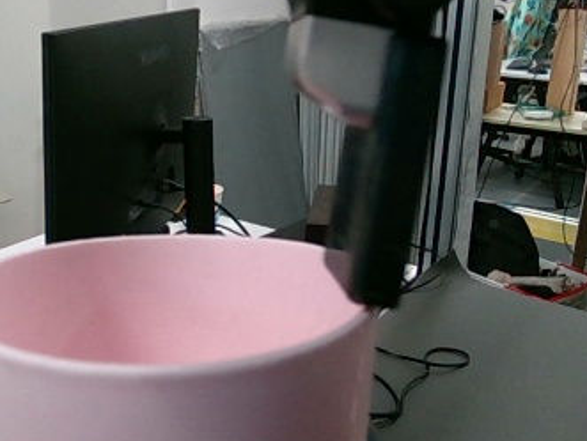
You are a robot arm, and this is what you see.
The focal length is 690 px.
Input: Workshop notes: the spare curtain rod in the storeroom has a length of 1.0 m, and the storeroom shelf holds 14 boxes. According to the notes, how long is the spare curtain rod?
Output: The spare curtain rod is 1.0 m long.
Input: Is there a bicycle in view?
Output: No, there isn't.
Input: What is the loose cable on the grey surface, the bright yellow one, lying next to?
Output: The cable is black, not yellow; it lies beside the pink container.
Input: Compute the norm of the vector from the point near (164, 408) to the surface at (412, 307). In centimetres, please. Just the number.
Output: 108.0
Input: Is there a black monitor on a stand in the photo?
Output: Yes, there is.
